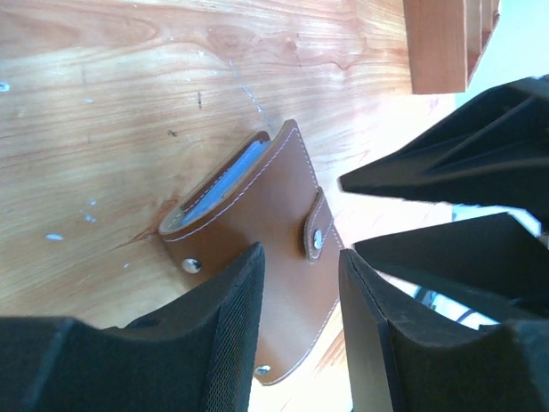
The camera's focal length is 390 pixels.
camera to the spot at (304, 52) distance pls
(Unit: mm)
205
camera to the spot at (361, 86) distance pls
(Unit: mm)
268
camera to the spot at (243, 178) distance pls
(Unit: mm)
146
camera to the spot at (505, 165) distance pls
(Unit: mm)
111
camera to the spot at (469, 206) distance pls
(Unit: mm)
125
camera to the spot at (358, 36) distance pls
(Unit: mm)
258
Quick one: depth of the spot at (514, 117)? (Unit: mm)
130
From the spot at (505, 165), how far is the spot at (469, 206)? (Unit: mm)
19
